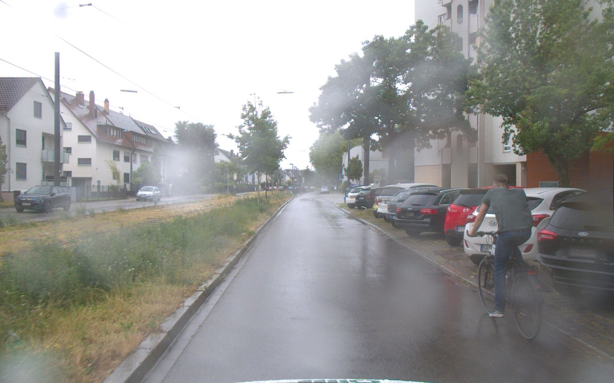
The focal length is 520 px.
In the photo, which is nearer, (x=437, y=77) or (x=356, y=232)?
(x=356, y=232)

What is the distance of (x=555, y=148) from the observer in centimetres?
2178

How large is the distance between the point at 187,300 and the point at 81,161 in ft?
199

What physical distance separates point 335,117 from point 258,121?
522 cm

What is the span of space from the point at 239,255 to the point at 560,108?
16.6 meters

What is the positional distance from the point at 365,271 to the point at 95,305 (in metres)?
5.11

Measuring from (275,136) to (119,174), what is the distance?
3331 cm

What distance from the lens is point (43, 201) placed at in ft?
100.0

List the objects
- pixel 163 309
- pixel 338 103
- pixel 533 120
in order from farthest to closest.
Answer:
pixel 338 103, pixel 533 120, pixel 163 309

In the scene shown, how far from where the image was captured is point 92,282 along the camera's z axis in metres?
6.48

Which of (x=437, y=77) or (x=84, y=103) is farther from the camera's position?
(x=84, y=103)

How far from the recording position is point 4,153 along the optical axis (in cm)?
3553

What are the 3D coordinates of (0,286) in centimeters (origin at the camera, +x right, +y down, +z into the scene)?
(-354, 107, 588)

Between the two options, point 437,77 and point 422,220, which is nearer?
point 422,220

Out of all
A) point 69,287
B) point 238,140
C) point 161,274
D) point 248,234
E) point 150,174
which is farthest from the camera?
point 150,174

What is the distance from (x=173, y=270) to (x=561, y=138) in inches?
726

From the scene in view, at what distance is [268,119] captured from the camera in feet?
99.6

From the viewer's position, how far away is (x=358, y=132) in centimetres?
3255

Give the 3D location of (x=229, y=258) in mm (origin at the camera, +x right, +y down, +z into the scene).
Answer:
(-1628, 1322, 10164)

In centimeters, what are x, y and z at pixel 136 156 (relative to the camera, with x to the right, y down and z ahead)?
(-2529, -436, 7420)

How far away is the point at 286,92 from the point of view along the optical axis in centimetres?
4059

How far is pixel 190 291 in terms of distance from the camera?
6899 mm

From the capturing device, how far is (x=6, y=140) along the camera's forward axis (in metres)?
43.5
